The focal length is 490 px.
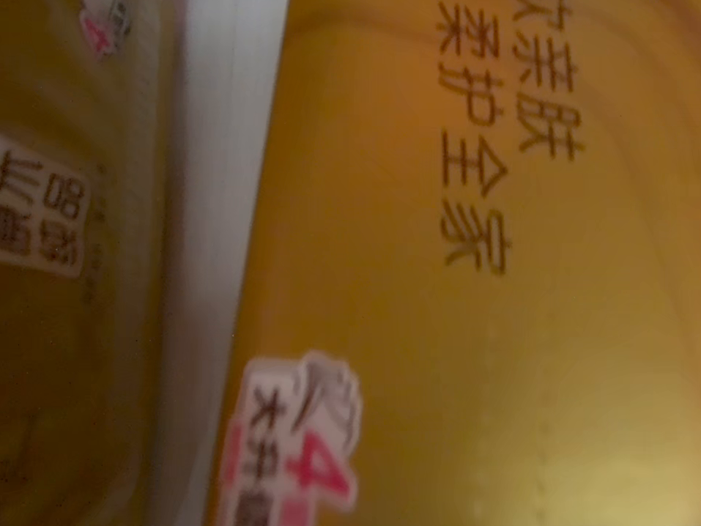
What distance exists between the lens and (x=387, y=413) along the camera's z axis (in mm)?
64

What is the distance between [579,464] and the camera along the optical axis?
5.7cm

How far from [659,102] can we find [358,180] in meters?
0.046

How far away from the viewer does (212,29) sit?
178 millimetres

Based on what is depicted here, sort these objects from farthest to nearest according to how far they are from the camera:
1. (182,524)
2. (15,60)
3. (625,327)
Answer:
(182,524) > (15,60) > (625,327)

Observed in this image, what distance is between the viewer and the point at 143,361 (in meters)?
0.141

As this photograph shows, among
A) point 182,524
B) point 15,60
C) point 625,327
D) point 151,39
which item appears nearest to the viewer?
point 625,327

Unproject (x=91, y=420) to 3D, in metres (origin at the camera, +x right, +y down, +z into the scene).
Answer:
(-0.053, 0.032, 0.123)

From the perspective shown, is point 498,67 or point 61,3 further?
point 61,3

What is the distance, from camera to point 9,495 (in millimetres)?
105

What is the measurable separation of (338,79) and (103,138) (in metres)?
0.079

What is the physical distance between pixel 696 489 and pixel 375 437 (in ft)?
0.137

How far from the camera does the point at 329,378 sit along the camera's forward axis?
0.067m

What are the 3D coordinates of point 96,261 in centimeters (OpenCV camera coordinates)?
(-5.4, 0.0, 12.9)

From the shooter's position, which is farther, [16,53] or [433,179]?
[16,53]

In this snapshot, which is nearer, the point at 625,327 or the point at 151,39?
the point at 625,327

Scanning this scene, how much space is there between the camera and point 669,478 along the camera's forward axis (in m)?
0.055

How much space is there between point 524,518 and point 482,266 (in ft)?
0.101

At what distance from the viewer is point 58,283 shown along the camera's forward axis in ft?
0.391

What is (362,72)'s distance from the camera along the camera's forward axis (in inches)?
3.04

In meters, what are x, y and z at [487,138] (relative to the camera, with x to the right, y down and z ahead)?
(0.020, -0.017, 0.070)
